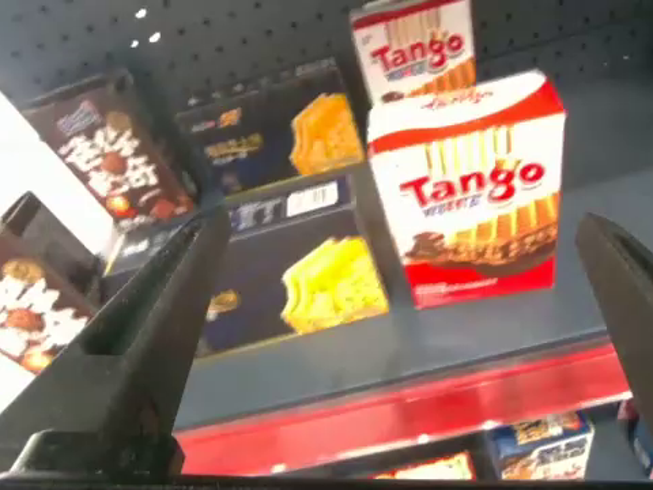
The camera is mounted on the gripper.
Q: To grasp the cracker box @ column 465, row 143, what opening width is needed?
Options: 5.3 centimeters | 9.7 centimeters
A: 9.7 centimeters
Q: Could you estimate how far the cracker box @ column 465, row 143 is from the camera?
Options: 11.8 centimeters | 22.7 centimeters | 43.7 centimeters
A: 22.7 centimeters
